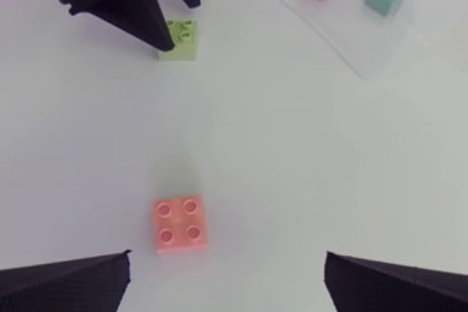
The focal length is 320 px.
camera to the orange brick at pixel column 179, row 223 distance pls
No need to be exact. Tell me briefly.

Measured from the camera, the orange brick at pixel column 179, row 223 is 7 inches away.

